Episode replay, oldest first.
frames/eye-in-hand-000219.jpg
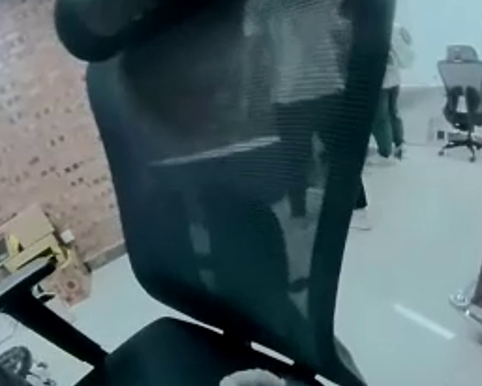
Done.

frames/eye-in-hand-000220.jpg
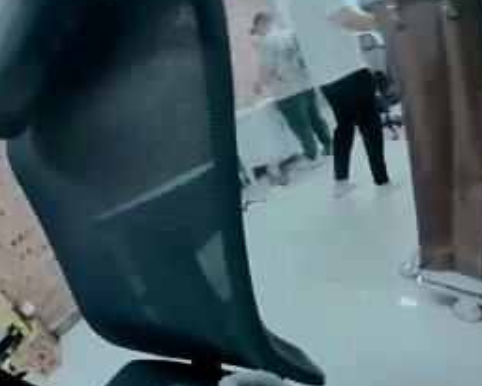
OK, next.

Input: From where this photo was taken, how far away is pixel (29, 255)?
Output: 195.7cm
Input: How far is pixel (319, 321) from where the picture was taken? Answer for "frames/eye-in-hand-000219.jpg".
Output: 29.8cm
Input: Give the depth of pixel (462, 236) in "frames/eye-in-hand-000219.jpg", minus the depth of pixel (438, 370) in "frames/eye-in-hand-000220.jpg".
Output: 74.9cm
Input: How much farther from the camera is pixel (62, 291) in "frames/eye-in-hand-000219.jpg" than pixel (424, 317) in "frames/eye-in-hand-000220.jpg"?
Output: 80.9cm
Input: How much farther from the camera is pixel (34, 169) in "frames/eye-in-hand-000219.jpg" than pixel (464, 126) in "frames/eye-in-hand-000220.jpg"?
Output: 134.6cm
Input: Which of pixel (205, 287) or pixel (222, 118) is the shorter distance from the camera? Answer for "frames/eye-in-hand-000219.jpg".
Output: pixel (222, 118)
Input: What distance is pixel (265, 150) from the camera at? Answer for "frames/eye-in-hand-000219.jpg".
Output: 31.3cm
